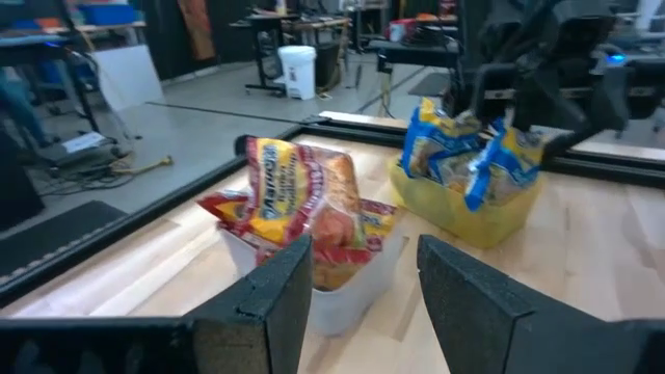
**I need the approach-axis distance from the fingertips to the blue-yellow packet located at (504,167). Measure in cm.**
around 27.8cm

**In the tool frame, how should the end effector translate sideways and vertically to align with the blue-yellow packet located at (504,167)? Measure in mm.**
right 184mm and down 53mm

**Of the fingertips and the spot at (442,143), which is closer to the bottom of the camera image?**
the fingertips

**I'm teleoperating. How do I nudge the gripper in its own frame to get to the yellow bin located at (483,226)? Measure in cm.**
right 16.7cm, down 12.4cm and forward 26.9cm

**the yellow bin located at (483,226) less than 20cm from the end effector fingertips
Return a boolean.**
false

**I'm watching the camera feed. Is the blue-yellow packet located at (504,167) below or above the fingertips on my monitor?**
above

